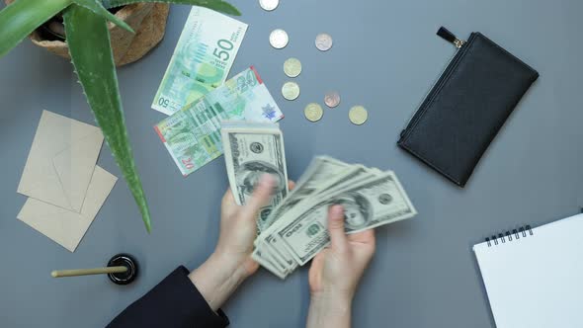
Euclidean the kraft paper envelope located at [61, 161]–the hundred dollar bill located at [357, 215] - 12.8 inches
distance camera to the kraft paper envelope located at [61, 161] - 29.8 inches
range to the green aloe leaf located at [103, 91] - 23.7 inches
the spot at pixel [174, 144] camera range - 30.0 inches
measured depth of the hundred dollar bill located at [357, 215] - 29.5 inches
